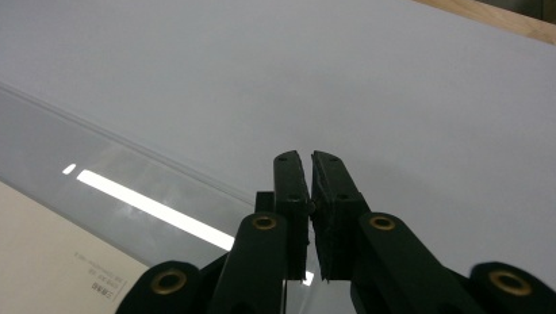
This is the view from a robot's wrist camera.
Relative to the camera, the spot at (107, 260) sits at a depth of 14 centimeters.
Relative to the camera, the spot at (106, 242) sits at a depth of 15 centimeters.
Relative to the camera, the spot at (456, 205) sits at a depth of 17 centimeters.
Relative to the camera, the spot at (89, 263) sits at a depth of 14 centimeters.
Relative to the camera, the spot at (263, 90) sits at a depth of 20 centimeters.
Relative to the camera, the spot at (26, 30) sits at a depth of 22 centimeters.
